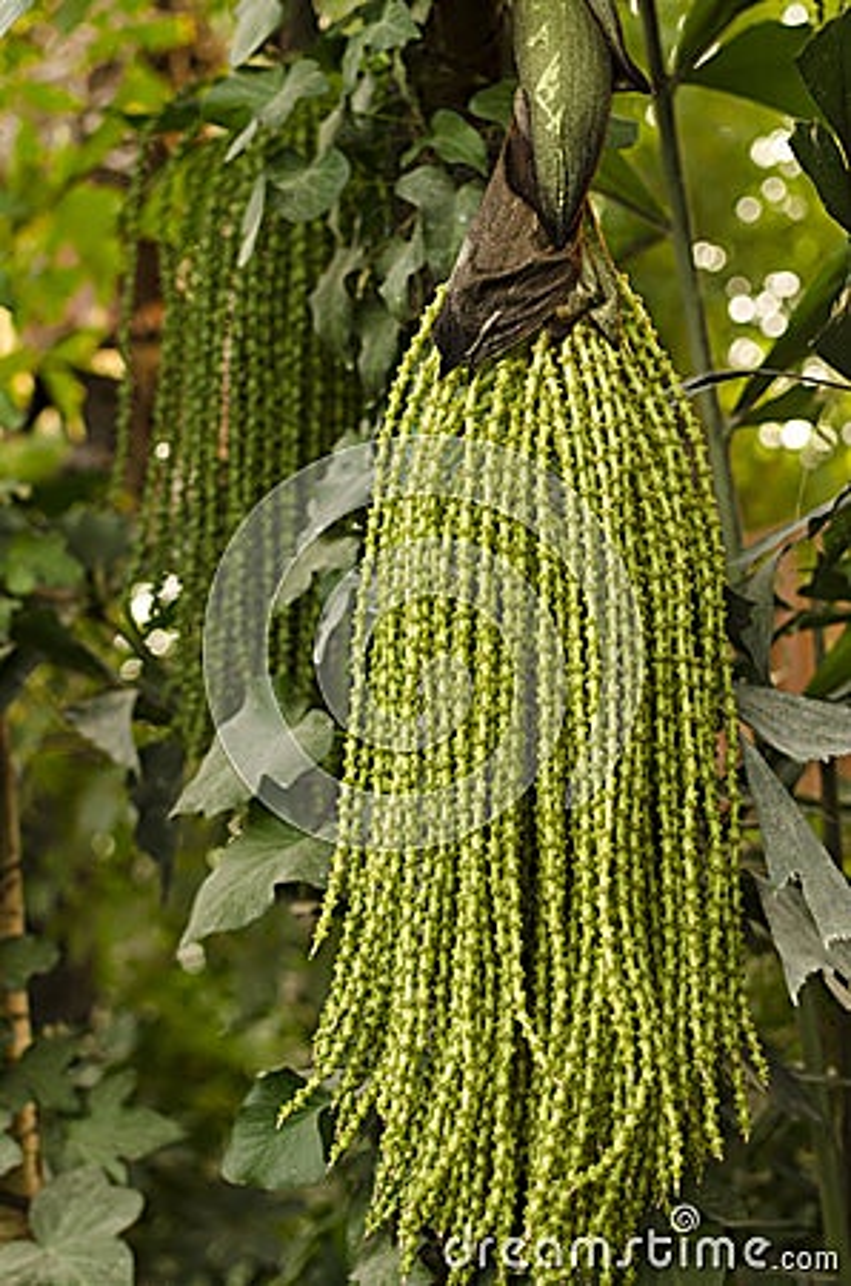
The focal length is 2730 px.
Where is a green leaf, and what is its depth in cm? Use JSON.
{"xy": [255, 755], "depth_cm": 184.0}
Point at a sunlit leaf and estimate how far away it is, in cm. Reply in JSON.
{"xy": [255, 878], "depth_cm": 179.8}
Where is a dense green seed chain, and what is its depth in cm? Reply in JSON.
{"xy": [232, 395], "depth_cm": 207.5}
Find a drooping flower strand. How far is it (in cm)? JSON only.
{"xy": [575, 873], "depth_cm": 157.9}
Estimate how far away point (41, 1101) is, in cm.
236.1
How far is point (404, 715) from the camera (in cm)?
159.8
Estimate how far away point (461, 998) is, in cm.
156.9
